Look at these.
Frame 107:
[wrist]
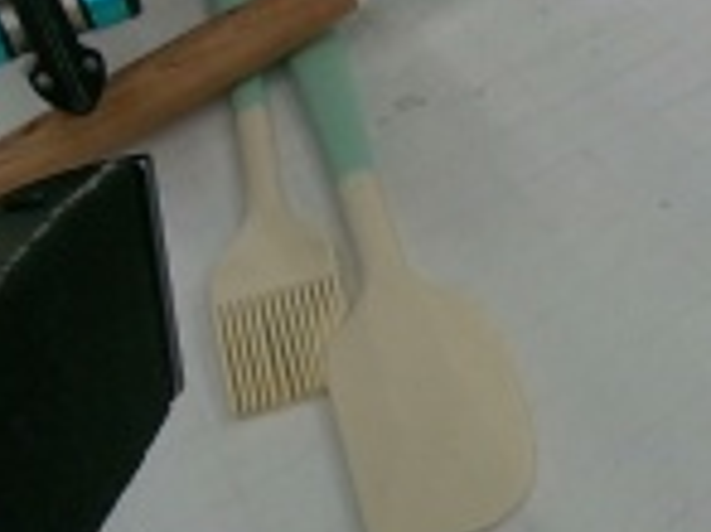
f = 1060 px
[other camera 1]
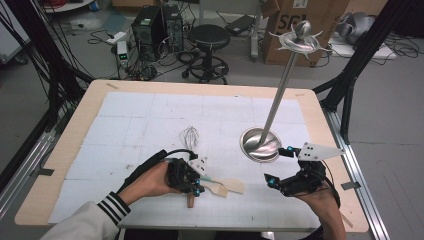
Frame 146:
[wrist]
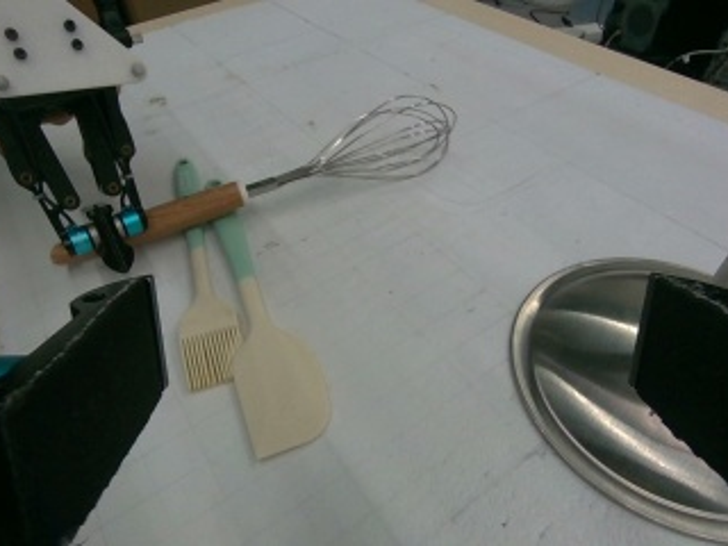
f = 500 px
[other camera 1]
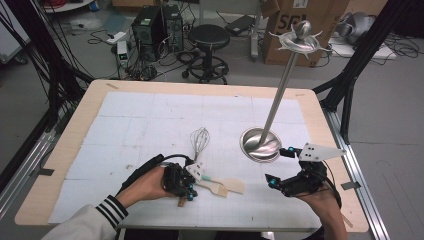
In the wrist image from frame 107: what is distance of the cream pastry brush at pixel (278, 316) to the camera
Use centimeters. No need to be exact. Roughly 26 centimeters.
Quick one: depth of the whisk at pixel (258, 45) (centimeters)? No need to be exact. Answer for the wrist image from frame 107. Roughly 31 centimeters.
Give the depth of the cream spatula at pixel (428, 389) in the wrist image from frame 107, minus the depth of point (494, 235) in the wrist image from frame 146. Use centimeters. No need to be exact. -6 centimeters.
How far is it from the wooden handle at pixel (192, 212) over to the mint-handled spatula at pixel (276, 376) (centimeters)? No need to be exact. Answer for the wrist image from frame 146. Roughly 12 centimeters.
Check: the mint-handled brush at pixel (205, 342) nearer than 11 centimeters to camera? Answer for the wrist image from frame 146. No.
